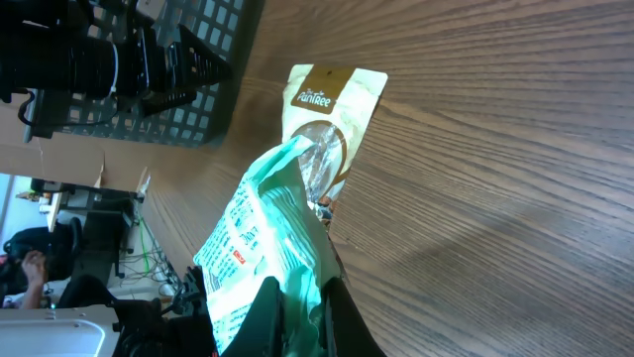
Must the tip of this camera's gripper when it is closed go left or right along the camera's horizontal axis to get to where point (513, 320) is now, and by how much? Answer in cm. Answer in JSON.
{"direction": "right", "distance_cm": 14.8}

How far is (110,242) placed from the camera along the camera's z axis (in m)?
3.086

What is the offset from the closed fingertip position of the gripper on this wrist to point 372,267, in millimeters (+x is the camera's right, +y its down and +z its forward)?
(61, 58, 234)

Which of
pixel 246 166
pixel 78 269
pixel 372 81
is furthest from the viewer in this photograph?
pixel 78 269

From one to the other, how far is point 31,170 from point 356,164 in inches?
30.13

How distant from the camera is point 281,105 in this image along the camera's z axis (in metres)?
0.495

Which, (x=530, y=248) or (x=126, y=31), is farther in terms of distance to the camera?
(x=126, y=31)

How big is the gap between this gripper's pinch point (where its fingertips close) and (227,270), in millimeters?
53

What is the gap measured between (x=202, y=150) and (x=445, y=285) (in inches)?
21.72

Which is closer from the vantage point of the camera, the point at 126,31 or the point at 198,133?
the point at 126,31

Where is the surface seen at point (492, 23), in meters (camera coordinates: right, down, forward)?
(0.160, -0.137, 0.283)

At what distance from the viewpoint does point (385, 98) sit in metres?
0.354

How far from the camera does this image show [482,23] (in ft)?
0.952

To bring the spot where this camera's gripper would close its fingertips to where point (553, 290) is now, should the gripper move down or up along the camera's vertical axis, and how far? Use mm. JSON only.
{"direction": "down", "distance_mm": 44}

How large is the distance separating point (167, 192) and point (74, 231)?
2.934m

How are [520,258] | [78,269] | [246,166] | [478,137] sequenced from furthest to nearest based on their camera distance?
[78,269]
[246,166]
[478,137]
[520,258]

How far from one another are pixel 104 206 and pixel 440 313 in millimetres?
3597

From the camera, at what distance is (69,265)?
2.893 m

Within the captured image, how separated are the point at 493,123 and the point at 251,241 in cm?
24.0

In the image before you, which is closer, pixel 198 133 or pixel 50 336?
pixel 50 336

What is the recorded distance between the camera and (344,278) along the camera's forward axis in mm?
352

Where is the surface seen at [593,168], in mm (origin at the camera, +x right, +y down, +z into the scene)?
(191, -6, 217)

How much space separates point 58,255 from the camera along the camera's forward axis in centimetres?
288.5

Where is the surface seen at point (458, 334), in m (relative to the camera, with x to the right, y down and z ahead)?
(0.118, 0.129, 0.260)

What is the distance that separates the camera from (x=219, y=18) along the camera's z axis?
53.1cm

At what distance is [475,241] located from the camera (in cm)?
26.3

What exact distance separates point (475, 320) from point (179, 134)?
496 millimetres
